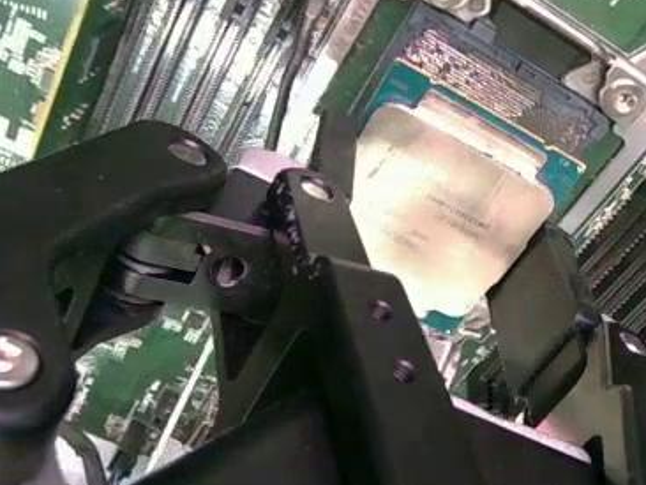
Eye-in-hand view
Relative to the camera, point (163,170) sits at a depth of 10.4cm.
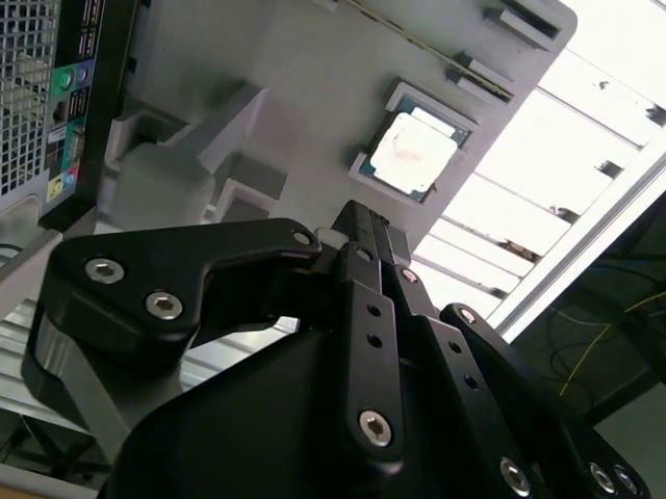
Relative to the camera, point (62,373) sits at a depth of 7.6cm.
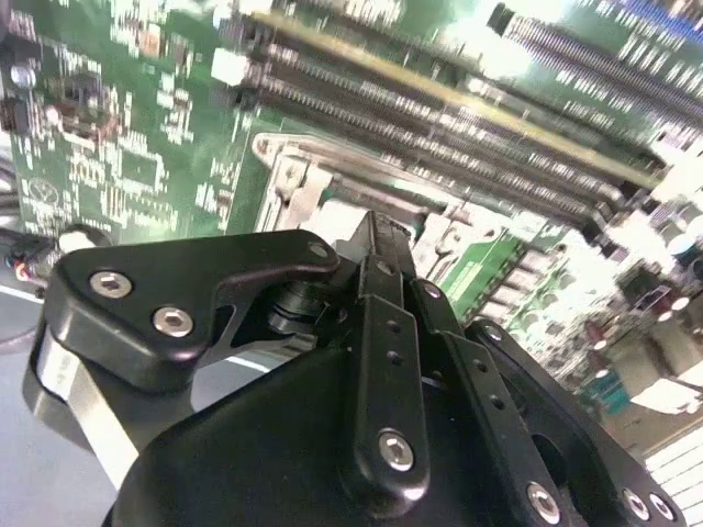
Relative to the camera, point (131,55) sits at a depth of 14.8cm.
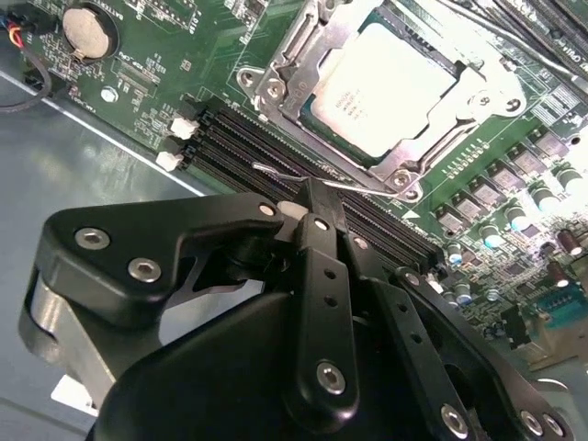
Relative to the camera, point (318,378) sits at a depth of 6.4cm.
